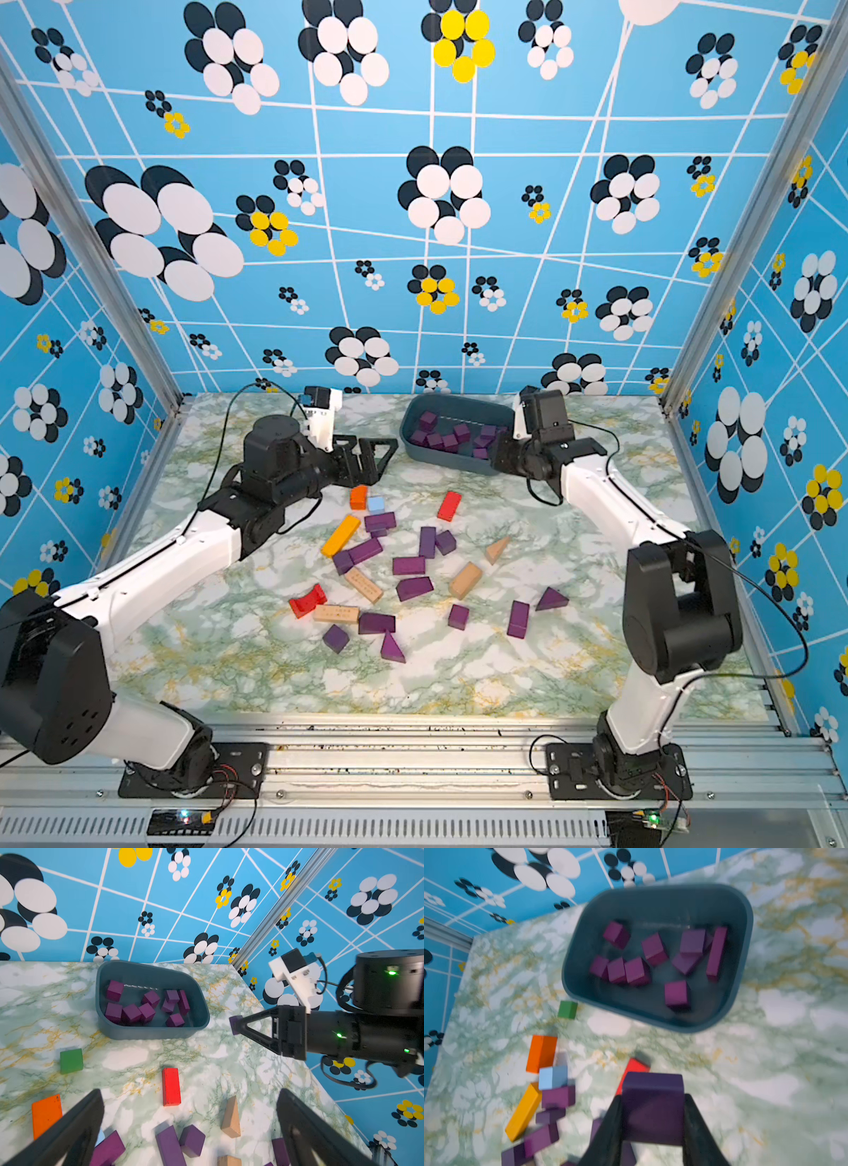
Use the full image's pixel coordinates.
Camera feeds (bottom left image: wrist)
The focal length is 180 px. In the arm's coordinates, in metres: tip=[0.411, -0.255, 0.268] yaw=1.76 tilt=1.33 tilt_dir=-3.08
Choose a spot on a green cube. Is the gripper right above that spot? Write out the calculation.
Green cube: pixel (71, 1060)
Where the gripper would land: (107, 1160)
Error right in the picture ≈ -0.090 m
Error up in the picture ≈ 0.109 m
Picture right, in the arm's axes = (cos(yaw), sin(yaw)) = (cos(1.76), sin(1.76)) = (-0.188, 0.982)
Picture up, in the arm's axes = (-sin(yaw), cos(yaw)) = (-0.982, -0.188)
Move = error right · picture right + error up · picture up = -0.090 · (-0.188, 0.982) + 0.109 · (-0.982, -0.188) = (-0.090, -0.109) m
New position = tip + move = (0.411, -0.255) + (-0.090, -0.109) = (0.321, -0.364) m
Distance to move = √((-0.090)² + (-0.109)²) = 0.141 m
Lined up (within 0.02 m)? 0.141 ≥ 0.02, so no
